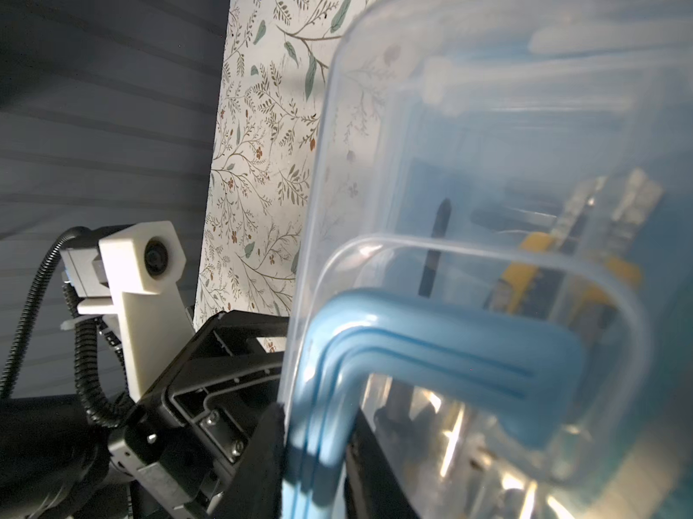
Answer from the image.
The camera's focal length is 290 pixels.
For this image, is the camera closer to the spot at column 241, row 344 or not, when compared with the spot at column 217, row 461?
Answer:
No.
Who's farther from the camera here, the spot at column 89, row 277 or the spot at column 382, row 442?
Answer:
The spot at column 382, row 442 is further.
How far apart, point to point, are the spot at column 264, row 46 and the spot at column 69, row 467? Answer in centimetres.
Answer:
Just about 39.9 centimeters.
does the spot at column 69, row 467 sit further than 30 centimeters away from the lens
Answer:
No.
